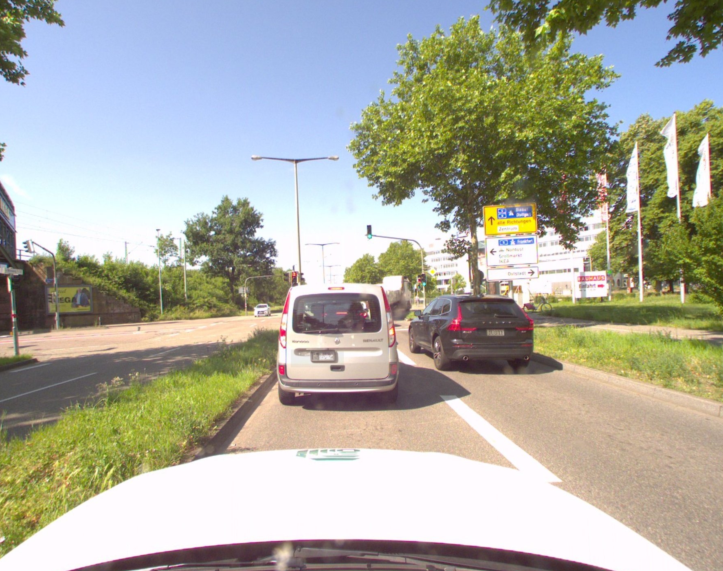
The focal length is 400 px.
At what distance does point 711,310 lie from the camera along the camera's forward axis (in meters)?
20.9

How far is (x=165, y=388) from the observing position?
19.0 feet

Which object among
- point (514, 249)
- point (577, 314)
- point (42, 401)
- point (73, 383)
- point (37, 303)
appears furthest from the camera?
point (37, 303)

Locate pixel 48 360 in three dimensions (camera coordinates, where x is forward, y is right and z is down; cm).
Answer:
(1309, -1133, 265)

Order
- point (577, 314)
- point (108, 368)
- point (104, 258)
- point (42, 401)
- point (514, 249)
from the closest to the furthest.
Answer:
point (42, 401), point (108, 368), point (514, 249), point (577, 314), point (104, 258)

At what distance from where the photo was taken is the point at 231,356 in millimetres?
8698

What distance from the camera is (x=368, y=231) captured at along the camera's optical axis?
2416 cm

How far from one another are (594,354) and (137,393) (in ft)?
29.0

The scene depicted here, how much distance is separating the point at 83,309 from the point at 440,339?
134 feet

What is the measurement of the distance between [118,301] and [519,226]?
39322mm

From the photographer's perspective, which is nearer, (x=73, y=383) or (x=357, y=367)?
(x=357, y=367)

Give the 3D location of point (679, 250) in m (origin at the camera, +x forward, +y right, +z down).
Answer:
(16.67, 12.12, -1.32)

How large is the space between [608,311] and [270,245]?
59.8 meters

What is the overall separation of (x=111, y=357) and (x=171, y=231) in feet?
153

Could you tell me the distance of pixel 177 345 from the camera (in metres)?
15.8

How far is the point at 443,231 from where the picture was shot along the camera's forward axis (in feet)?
66.5

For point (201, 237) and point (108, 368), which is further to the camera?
point (201, 237)

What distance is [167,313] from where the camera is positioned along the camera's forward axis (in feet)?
141

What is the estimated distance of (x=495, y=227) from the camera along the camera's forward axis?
16.1 meters

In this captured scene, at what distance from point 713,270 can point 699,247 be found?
0.97 meters

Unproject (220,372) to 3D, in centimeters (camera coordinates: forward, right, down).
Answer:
(688, -257, 154)

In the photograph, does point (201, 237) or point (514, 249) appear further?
point (201, 237)

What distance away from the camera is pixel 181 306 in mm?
44782
